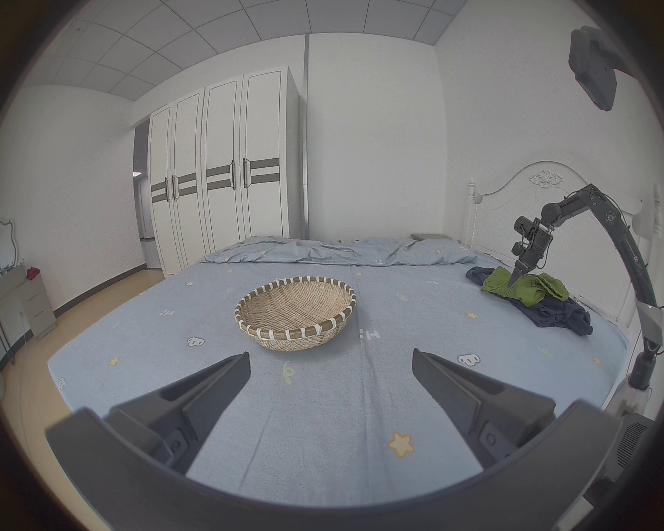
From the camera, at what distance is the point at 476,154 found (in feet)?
3.63

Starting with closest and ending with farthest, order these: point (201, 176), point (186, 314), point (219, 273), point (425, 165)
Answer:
point (186, 314), point (219, 273), point (201, 176), point (425, 165)

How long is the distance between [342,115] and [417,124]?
80.2cm

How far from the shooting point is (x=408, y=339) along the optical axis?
37.2 cm

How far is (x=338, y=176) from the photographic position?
1.72m

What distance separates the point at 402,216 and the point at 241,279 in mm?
1707

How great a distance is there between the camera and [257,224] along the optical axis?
138.6 centimetres

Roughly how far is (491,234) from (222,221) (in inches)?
84.46

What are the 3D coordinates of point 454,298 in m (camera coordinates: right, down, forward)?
(0.419, 0.112, 0.539)

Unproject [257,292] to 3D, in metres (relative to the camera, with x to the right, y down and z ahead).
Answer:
(-0.202, 0.074, 0.467)

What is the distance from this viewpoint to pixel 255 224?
1.39m

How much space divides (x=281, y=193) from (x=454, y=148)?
5.791 ft

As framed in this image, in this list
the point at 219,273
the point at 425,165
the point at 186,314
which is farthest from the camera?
the point at 425,165

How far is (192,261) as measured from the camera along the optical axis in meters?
1.50

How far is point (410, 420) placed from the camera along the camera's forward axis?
7.81 inches

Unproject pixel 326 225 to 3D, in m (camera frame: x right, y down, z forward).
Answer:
(-0.054, -0.434, 1.886)

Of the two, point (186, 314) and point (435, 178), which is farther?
point (435, 178)

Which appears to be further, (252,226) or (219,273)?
(252,226)

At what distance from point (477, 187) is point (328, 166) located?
140.3cm

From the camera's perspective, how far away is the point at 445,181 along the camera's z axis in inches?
66.35

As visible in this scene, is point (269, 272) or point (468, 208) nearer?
point (269, 272)

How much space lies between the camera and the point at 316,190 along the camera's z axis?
5.810ft

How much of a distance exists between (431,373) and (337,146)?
1997mm
